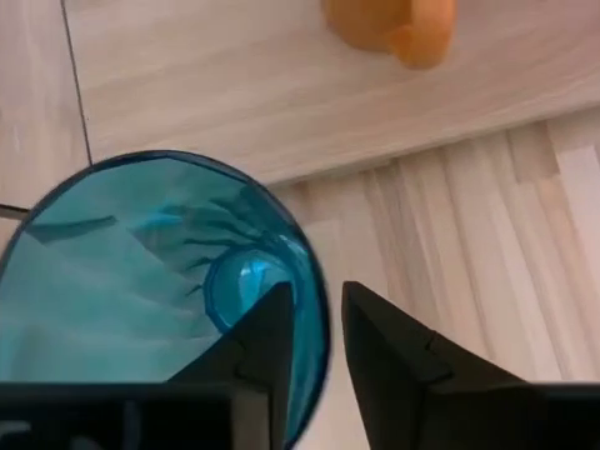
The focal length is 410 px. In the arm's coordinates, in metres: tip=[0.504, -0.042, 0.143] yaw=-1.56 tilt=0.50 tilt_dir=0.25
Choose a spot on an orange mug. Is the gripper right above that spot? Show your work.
Orange mug: at (403, 26)
Where the gripper would land: (331, 287)
Error right in the image ≈ 0.028 m
Error up in the image ≈ 0.095 m
Image right, in the arm's axes = (cos(yaw), sin(yaw)) = (cos(-1.56), sin(-1.56)) = (0.011, -1.000)
Image up, in the arm's axes = (-sin(yaw), cos(yaw)) = (1.000, 0.011)
Move = error right * image right + error up * image up = 0.028 * (0.011, -1.000) + 0.095 * (1.000, 0.011) = (0.095, -0.027) m
Goal = tip + move = (0.504, -0.042) + (0.095, -0.027) = (0.599, -0.069) m
Length of the move = sqrt(0.095^2 + (-0.027)^2) = 0.099 m
Lined up (within 0.02 m)? 0.099 >= 0.02, so no
